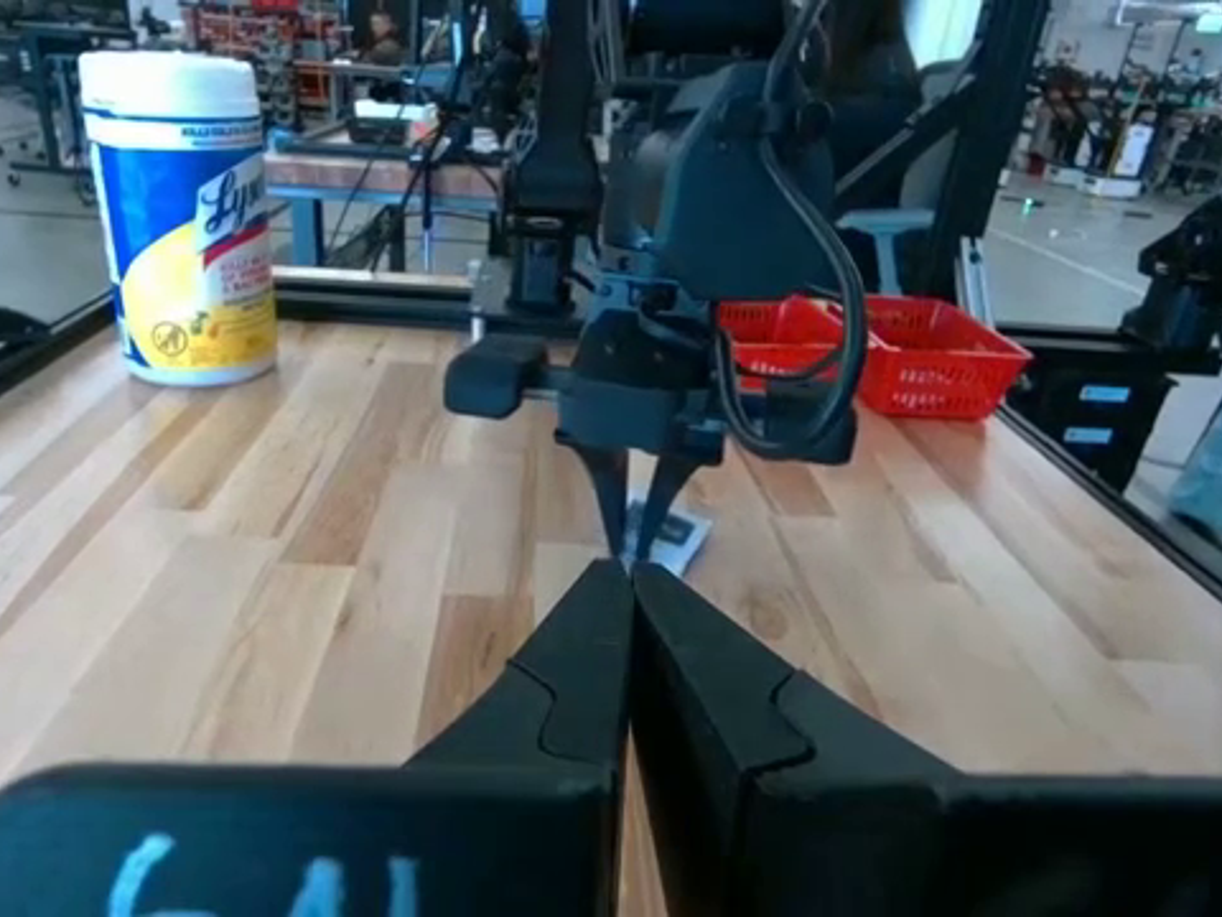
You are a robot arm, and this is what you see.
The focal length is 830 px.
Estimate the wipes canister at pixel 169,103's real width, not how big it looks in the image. 0.103 meters
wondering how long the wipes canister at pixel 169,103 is 0.208 meters
